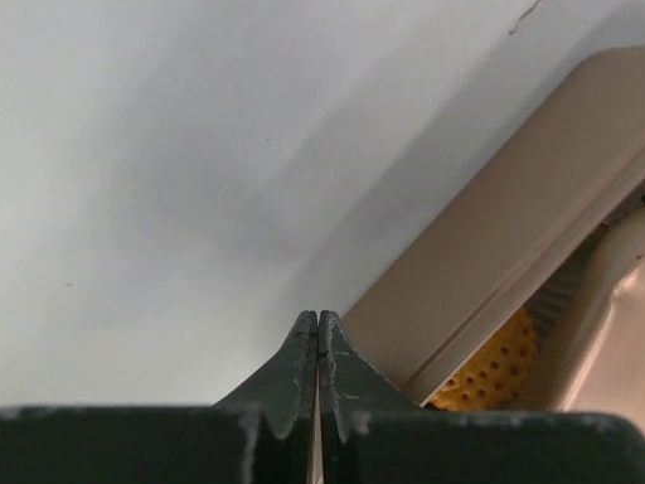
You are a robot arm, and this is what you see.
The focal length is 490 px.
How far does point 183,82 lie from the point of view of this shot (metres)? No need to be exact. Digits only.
0.15
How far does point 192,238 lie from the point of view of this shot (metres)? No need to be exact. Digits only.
0.16
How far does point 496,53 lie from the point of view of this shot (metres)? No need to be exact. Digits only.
0.16
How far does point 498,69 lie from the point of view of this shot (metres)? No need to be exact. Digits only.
0.17
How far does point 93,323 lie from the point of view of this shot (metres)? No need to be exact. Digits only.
0.16
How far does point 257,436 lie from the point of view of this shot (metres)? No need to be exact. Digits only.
0.04
